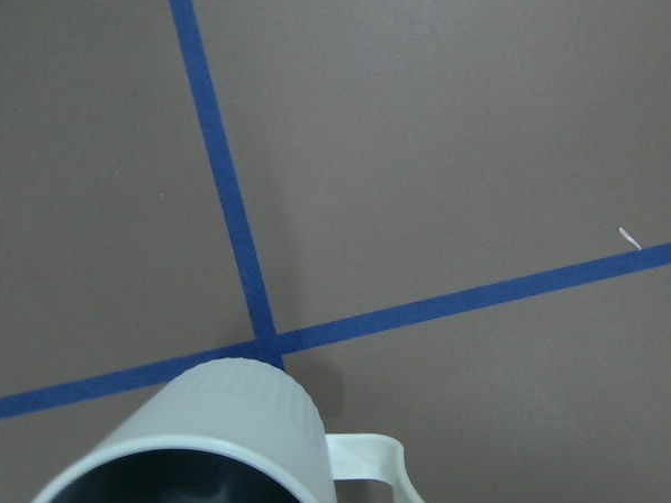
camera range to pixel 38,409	240 mm.
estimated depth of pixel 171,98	237 mm.
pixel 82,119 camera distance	236 mm.
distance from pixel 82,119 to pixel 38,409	135 mm.
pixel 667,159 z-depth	245 mm.
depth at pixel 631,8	242 mm.
